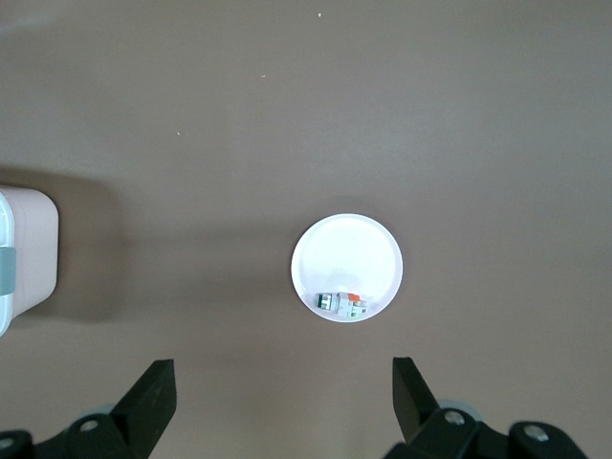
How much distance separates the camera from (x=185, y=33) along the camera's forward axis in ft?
1.924

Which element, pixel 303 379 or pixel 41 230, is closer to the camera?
pixel 41 230

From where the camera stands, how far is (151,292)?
644 mm

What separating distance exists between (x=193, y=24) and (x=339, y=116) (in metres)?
0.274

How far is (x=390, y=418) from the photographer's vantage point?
0.668 metres

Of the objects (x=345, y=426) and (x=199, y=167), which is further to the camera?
(x=345, y=426)

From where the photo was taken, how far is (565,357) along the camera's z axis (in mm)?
648

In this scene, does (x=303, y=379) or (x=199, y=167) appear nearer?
(x=199, y=167)

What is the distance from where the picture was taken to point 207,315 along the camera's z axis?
0.648 meters

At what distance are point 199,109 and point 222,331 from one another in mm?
380

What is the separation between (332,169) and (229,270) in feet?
0.799

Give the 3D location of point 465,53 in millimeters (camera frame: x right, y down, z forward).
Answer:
(250, -283, 583)

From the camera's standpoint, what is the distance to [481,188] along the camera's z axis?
2.006ft

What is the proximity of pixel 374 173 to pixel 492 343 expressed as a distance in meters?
0.366

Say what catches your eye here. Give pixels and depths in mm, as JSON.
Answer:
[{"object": "box", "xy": [24, 258], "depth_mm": 531}]

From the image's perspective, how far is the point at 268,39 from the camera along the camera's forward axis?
1.921 ft

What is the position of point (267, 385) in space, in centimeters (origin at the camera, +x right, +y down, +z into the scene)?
(-7.3, 27.9, 66.3)

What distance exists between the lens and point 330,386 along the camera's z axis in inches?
26.06
